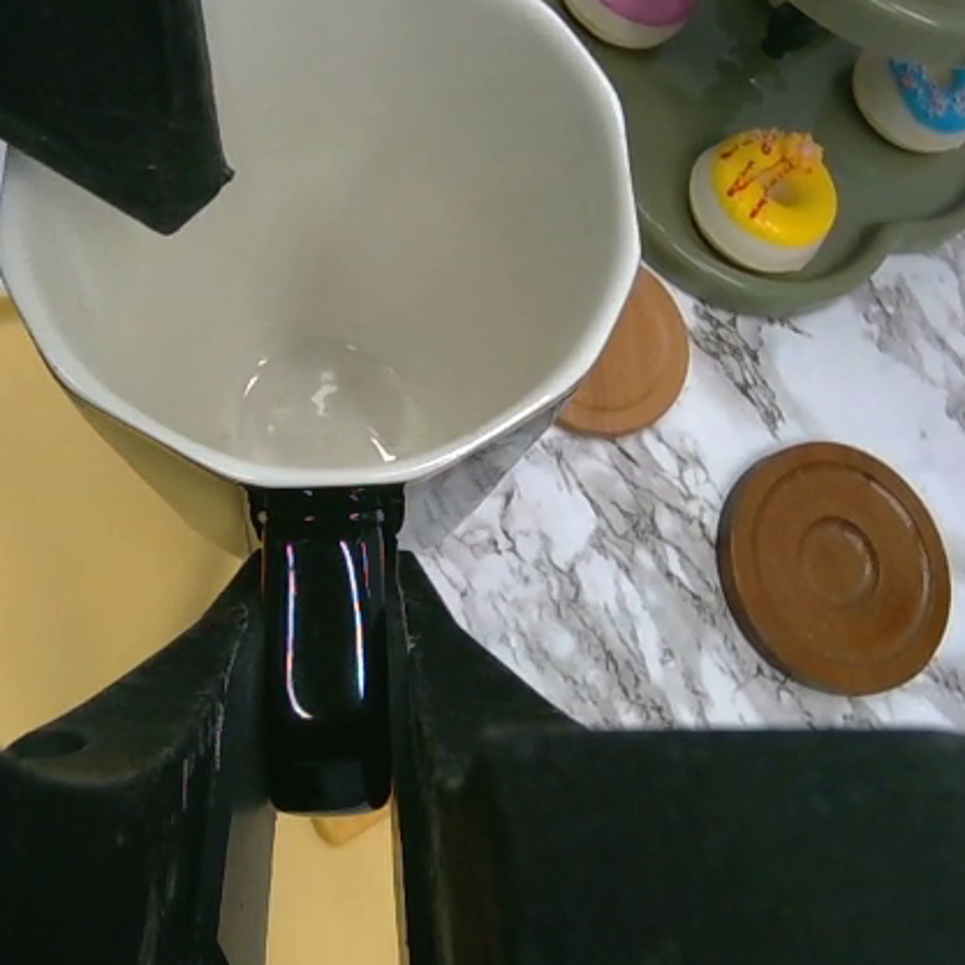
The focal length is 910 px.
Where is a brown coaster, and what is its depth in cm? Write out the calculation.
Location: (834, 565)
Endpoints: (775, 453), (892, 687)
Apparent size = sqrt((892 - 775)^2 + (687 - 453)^2) = 262 px
Physical size ≈ 10.9 cm
Depth = focal length * physical size / apparent size = 910 * 10.9 / 262 = 37.9 cm
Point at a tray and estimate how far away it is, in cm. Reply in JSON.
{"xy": [704, 86], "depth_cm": 45.1}
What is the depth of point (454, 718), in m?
0.080
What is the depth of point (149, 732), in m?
0.076
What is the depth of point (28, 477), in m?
0.332
